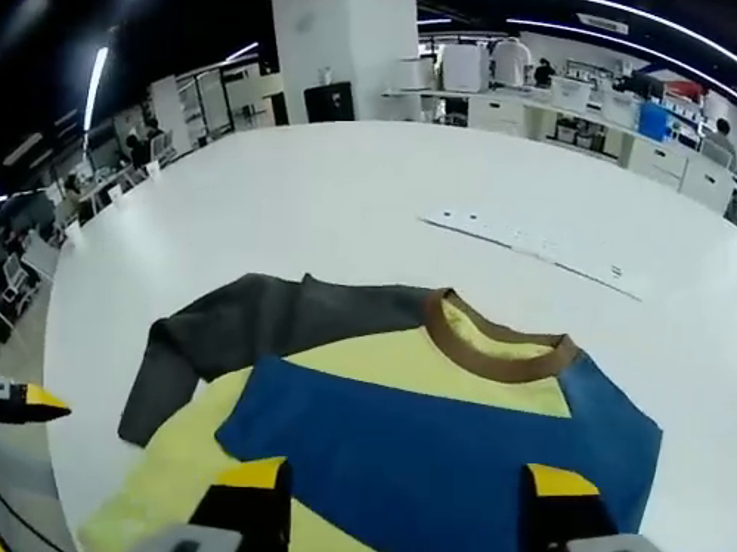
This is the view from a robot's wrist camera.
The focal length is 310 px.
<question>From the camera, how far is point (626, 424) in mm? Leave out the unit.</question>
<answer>148</answer>
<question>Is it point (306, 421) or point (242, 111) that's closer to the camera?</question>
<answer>point (306, 421)</answer>
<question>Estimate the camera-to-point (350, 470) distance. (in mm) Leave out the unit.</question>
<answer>166</answer>
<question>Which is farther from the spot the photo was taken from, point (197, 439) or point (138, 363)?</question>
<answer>point (138, 363)</answer>
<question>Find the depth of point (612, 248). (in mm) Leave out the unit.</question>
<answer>322</answer>
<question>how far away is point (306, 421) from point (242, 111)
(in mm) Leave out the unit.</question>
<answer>6939</answer>
